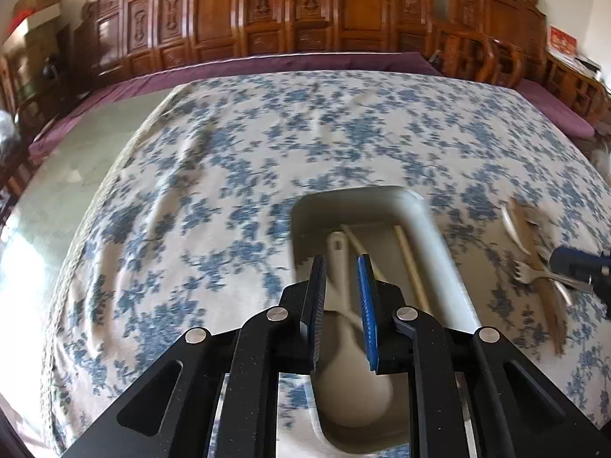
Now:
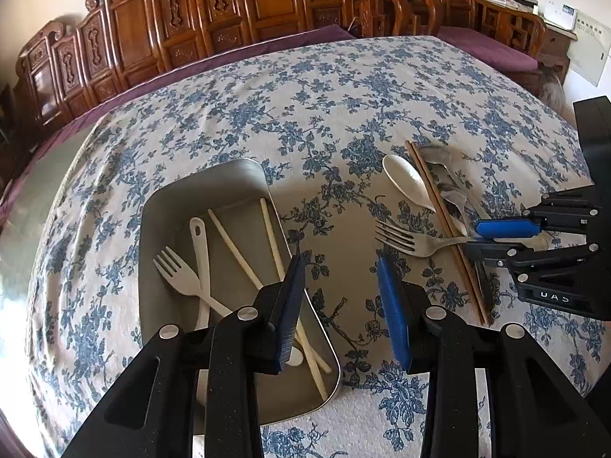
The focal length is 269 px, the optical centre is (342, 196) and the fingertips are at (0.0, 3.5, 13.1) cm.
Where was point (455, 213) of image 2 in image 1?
[546, 265]
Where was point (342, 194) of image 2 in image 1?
[464, 236]
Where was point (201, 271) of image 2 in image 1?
[340, 287]
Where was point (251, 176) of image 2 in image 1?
[399, 204]
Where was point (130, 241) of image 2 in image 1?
[235, 235]
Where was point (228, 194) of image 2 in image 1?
[368, 215]
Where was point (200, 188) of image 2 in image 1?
[346, 203]
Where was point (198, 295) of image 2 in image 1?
[338, 311]
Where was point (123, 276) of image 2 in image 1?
[227, 273]
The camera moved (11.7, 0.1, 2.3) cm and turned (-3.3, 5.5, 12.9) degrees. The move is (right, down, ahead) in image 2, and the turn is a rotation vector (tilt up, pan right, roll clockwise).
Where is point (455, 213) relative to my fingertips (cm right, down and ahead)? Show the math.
Match in image 1: (546, 265)
Lens distortion: too large to triangulate
Depth ~ 24.6 cm
Right of the camera ~ 11.1 cm
Down from the camera ~ 1.6 cm
From the fingertips = (right, down, depth) - fingertips = (11.1, 1.6, 24.6) - (0.0, 3.5, 13.1) = (11.1, -1.9, 11.5) cm
Between the fingers? no
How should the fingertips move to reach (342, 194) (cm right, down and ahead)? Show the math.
Match in image 1: (464, 236)
Lens distortion: too large to triangulate
Depth ~ 27.0 cm
Right of the camera = (x - centre x) * depth / focal length = (342 - 342) * 27.0 / 269 = 0.0 cm
Down from the camera = (y - centre y) * depth / focal length = (194 - 196) * 27.0 / 269 = -0.2 cm
From the fingertips = (right, down, depth) - fingertips = (0.0, -0.2, 27.0) - (0.0, 3.5, 13.1) = (0.0, -3.7, 13.9) cm
Between the fingers? no
